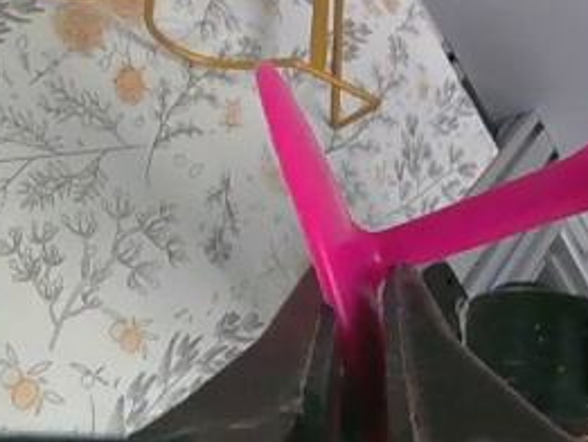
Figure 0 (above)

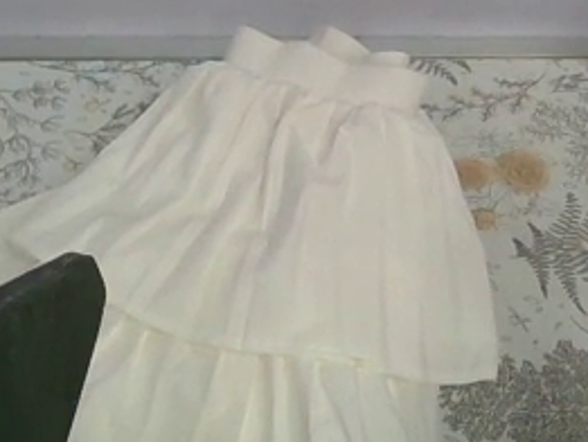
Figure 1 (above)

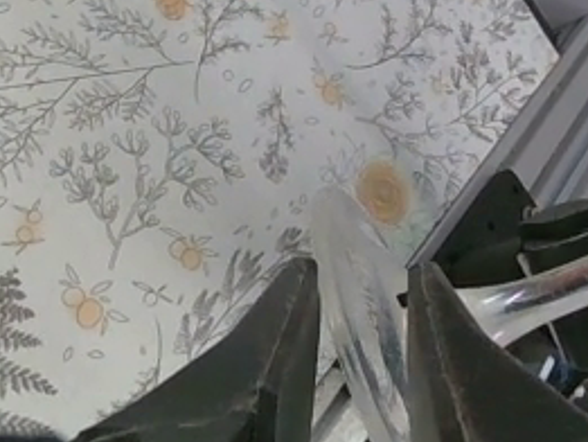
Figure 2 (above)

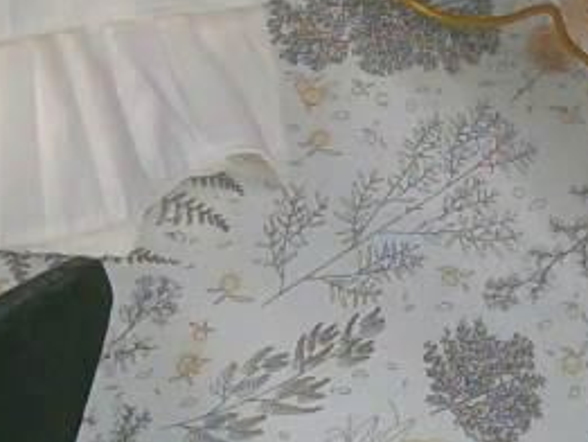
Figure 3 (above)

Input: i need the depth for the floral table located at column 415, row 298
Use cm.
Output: Roughly 42.5 centimeters.
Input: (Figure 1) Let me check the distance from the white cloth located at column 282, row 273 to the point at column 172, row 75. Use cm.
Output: Roughly 22.3 centimeters.
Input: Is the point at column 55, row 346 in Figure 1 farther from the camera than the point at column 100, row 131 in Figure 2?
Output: No.
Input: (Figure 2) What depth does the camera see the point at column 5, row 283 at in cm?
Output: Roughly 37.4 centimeters.
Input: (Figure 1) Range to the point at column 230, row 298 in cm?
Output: Roughly 50.9 centimeters.
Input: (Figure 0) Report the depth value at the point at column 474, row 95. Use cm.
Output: Roughly 74.5 centimeters.
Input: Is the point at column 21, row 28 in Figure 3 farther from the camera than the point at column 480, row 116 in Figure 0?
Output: No.
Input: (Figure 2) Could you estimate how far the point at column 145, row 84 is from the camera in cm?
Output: Roughly 43.4 centimeters.
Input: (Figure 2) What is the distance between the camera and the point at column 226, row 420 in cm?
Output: Roughly 8.3 centimeters.
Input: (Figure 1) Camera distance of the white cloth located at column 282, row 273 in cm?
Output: Roughly 51.0 centimeters.
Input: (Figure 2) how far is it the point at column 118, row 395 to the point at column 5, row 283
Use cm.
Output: Roughly 6.8 centimeters.
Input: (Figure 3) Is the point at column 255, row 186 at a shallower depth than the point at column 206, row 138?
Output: No.
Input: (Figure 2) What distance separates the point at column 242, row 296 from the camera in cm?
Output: Roughly 44.1 centimeters.
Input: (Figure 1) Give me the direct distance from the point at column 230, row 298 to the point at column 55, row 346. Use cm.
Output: Roughly 37.3 centimeters.
